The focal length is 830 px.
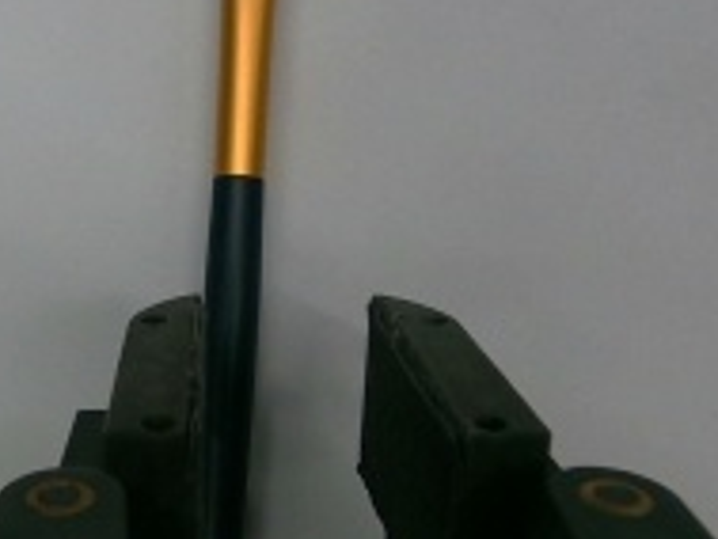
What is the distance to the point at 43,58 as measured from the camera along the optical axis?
11.8cm

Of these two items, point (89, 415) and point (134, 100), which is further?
point (134, 100)

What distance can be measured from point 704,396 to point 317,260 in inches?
2.34

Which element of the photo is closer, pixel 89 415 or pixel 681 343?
pixel 89 415

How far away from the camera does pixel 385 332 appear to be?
9.1cm

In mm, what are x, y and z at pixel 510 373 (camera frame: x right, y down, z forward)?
(21, 15, 125)

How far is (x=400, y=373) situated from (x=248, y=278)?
38mm

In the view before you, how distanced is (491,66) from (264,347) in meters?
0.053

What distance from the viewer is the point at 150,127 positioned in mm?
120

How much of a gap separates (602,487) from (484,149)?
64 millimetres

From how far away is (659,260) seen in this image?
129mm

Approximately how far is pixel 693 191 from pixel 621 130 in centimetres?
1.4

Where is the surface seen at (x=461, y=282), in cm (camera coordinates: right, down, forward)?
(1.4, 0.2, 12.5)

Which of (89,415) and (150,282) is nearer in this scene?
(89,415)

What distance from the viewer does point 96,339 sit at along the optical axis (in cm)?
11.6

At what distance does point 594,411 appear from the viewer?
12.6cm

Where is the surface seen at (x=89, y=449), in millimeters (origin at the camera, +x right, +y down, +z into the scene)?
(-27, 18, 78)

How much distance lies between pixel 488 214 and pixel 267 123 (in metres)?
0.035

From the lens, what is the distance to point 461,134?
12.6cm

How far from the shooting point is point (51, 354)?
11.5cm

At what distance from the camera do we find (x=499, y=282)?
126 mm
